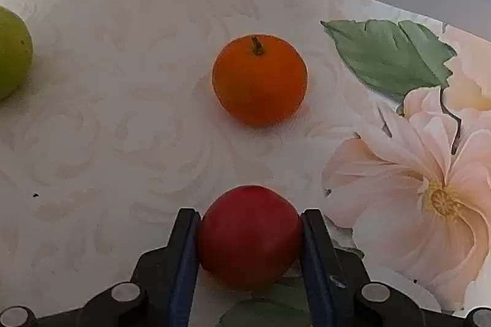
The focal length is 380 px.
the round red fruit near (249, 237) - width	3 cm
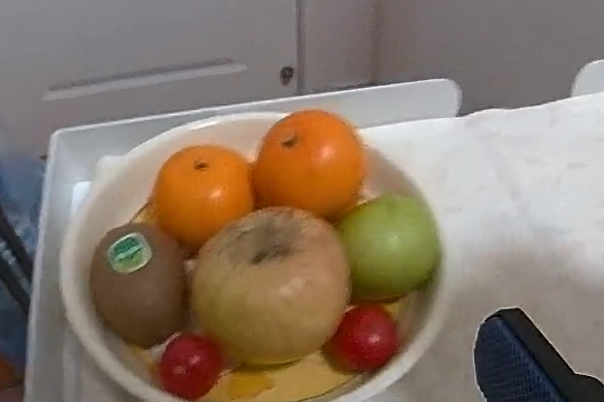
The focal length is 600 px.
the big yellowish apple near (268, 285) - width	7 cm
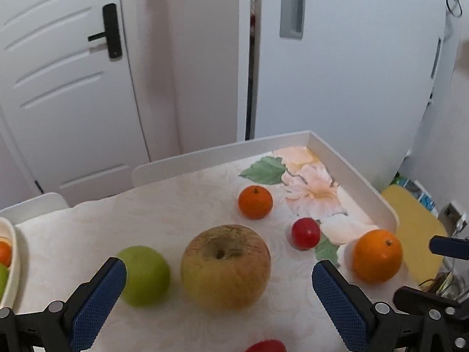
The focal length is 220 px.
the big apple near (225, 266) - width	7 cm
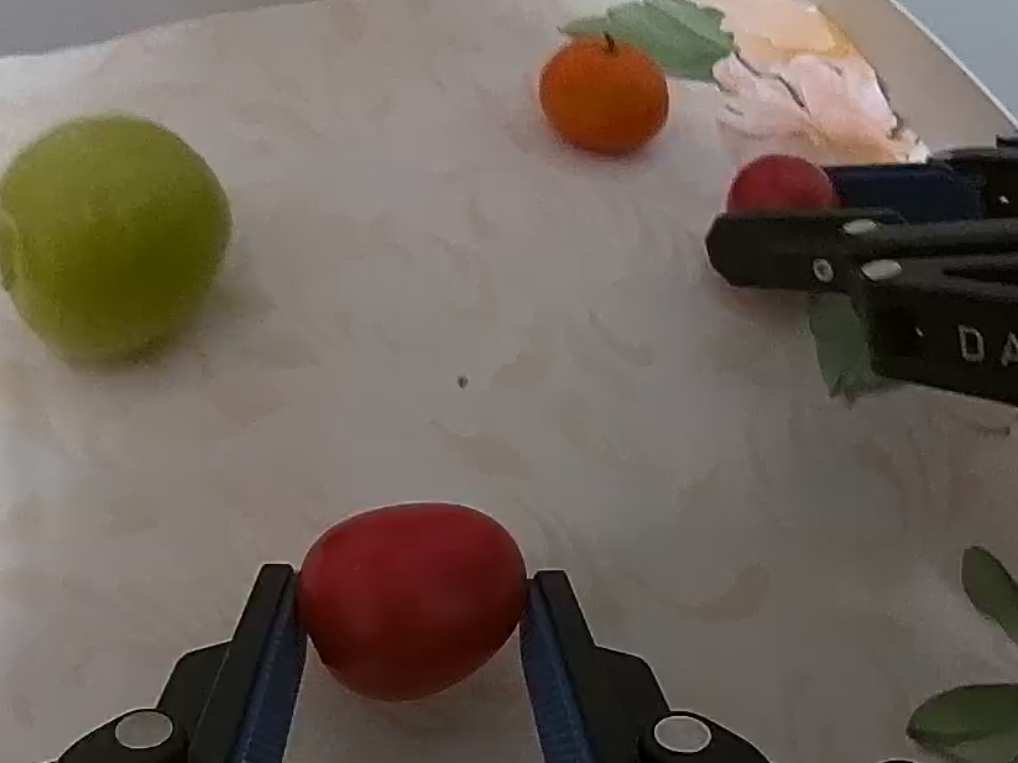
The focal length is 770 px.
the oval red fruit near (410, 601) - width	3 cm
